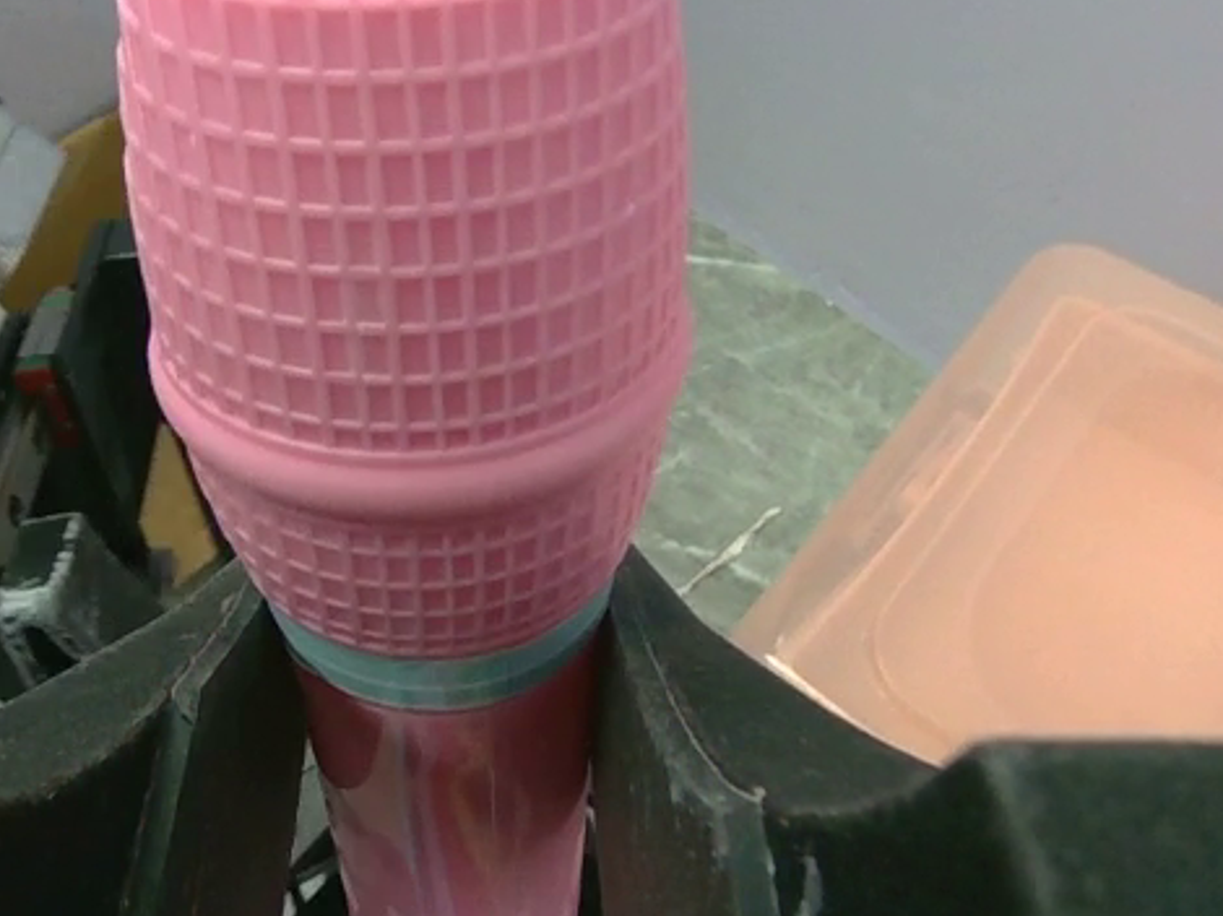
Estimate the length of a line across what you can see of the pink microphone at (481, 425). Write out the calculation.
Actual span ≈ 3.6 cm
Edges: (184, 437), (665, 418)
Span in pixels = √((665 − 184)² + (437 − 418)²) = 481 px
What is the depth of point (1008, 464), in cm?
29.5
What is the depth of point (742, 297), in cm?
60.9
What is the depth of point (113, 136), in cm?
51.5
